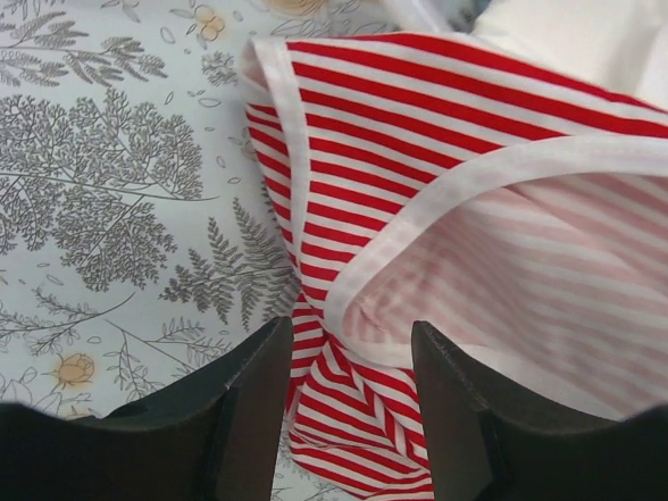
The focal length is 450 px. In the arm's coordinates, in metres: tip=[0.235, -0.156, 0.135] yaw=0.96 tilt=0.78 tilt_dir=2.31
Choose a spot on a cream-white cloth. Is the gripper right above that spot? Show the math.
Cream-white cloth: pixel (657, 51)
Spot straight below the gripper: (332, 308)
Error right in the image ≈ 0.163 m
Error up in the image ≈ 0.119 m
Image right, in the arm's axes = (cos(yaw), sin(yaw)) = (cos(0.96), sin(0.96)) = (0.574, 0.819)
Image up, in the arm's axes = (-sin(yaw), cos(yaw)) = (-0.819, 0.574)
Move = error right · image right + error up · image up = 0.163 · (0.574, 0.819) + 0.119 · (-0.819, 0.574) = (-0.004, 0.202) m
Target = tip + move = (0.235, -0.156) + (-0.004, 0.202) = (0.231, 0.046) m
Distance to move = √((-0.004)² + 0.202²) = 0.202 m
Lined up (within 0.02 m)? 0.202 ≥ 0.02, so no
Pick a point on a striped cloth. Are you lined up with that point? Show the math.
Striped cloth: pixel (462, 188)
Spot straight below the gripper: (332, 308)
Error right in the image ≈ 0.043 m
Error up in the image ≈ 0.048 m
Image right, in the arm's axes = (cos(yaw), sin(yaw)) = (cos(0.96), sin(0.96)) = (0.574, 0.819)
Image up, in the arm's axes = (-sin(yaw), cos(yaw)) = (-0.819, 0.574)
Move = error right · image right + error up · image up = 0.043 · (0.574, 0.819) + 0.048 · (-0.819, 0.574) = (-0.015, 0.063) m
Target = tip + move = (0.235, -0.156) + (-0.015, 0.063) = (0.220, -0.093) m
Distance to move = √((-0.015)² + 0.063²) = 0.065 m
Lined up (within 0.02 m)? 0.065 ≥ 0.02, so no
